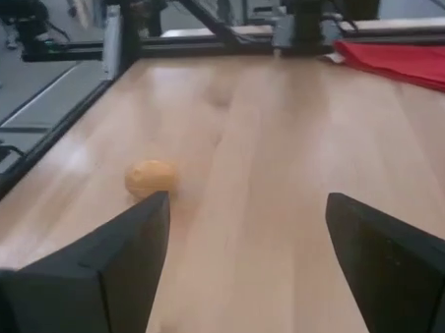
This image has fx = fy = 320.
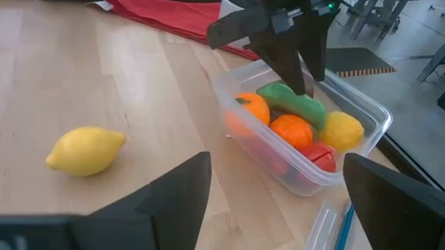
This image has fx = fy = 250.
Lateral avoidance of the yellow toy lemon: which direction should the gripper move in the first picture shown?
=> right
